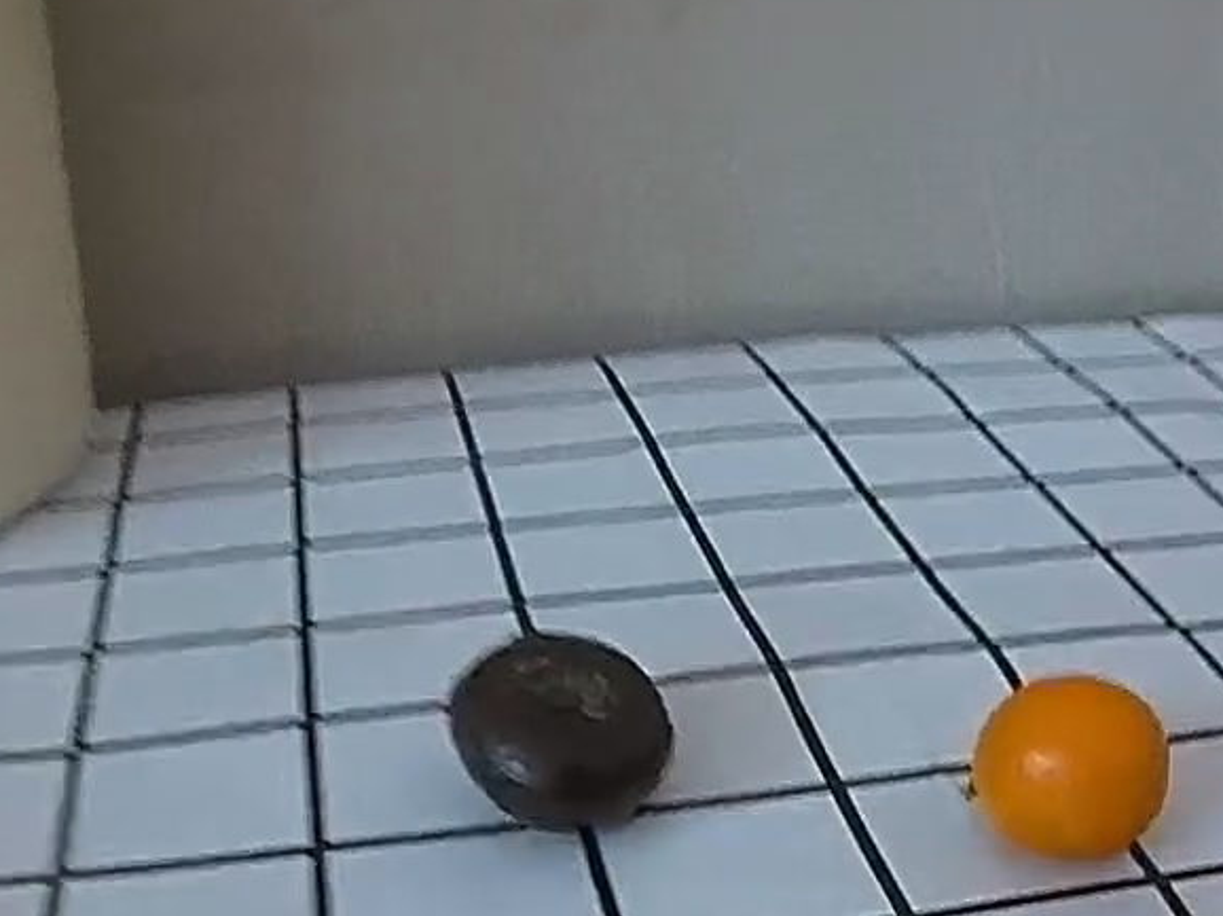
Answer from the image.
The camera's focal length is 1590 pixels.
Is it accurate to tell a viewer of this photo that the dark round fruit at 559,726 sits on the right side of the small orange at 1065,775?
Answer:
no
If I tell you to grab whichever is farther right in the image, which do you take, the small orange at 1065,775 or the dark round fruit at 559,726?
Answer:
the small orange
